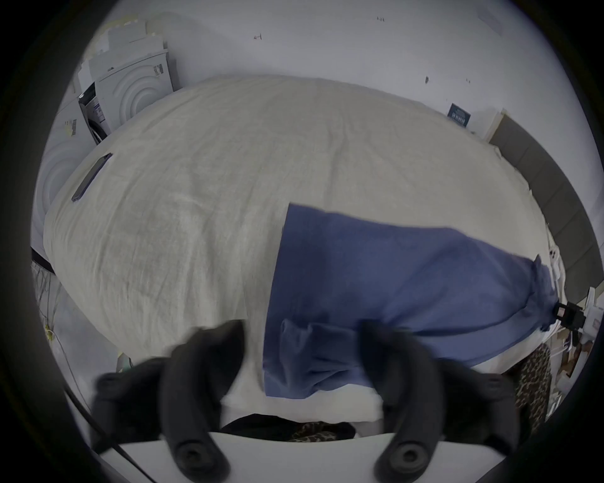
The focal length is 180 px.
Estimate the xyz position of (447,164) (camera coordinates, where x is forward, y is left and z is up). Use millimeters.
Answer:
(282, -317, 170)

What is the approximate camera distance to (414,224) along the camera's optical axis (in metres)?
0.190

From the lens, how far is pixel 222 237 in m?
0.161

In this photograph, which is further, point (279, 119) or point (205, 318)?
point (279, 119)

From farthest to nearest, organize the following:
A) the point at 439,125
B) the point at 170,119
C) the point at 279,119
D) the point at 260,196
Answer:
the point at 439,125 > the point at 170,119 > the point at 279,119 > the point at 260,196

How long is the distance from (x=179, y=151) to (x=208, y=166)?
9.7 cm

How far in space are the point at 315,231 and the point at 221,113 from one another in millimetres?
366

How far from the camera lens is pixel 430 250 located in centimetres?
17.2

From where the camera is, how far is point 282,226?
17.3 centimetres

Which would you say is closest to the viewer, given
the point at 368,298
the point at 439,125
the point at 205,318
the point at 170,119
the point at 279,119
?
the point at 205,318

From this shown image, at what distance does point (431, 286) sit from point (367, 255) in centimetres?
8.9

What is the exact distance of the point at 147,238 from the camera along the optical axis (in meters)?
0.151

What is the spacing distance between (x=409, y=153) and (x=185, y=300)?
0.401 meters

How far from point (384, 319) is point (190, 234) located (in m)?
0.209

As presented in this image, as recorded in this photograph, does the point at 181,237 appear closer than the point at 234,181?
Yes

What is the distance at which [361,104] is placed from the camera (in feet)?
1.300

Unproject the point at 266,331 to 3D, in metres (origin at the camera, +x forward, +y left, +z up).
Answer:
(0.123, 0.027, -0.068)

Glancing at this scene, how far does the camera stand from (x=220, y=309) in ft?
0.429

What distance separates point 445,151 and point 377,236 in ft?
1.285

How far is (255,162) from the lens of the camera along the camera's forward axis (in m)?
0.217

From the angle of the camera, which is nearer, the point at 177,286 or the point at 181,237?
the point at 177,286

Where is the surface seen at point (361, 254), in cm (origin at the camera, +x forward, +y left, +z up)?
(16.1, -5.6, -1.2)

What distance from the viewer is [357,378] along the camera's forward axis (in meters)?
0.116
